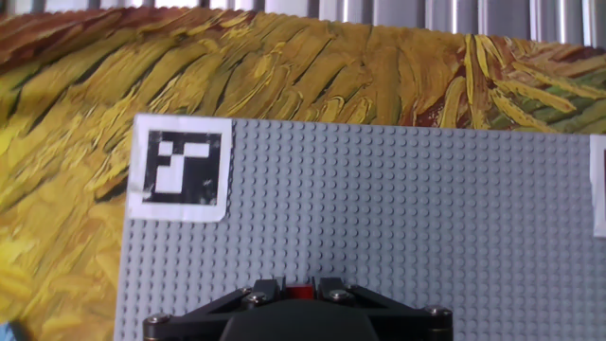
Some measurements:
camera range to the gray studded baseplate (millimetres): 293
